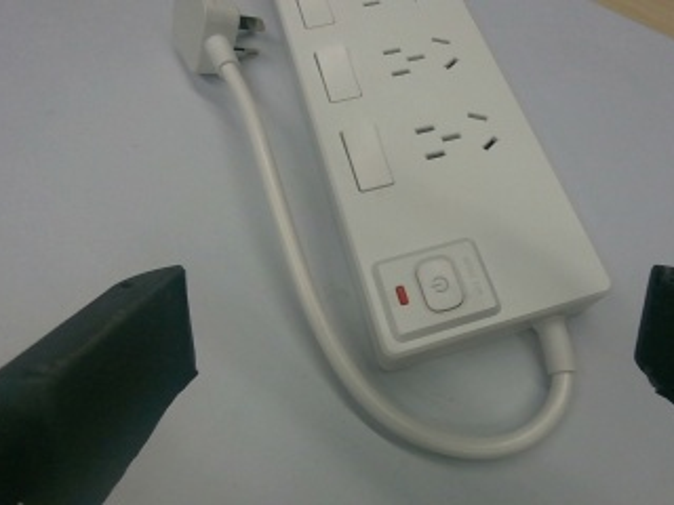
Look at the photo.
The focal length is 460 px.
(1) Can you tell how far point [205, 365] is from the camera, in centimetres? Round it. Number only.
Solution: 17
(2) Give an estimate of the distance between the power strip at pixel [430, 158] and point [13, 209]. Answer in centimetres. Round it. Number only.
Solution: 18
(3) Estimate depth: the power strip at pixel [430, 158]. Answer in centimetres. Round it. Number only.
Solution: 18
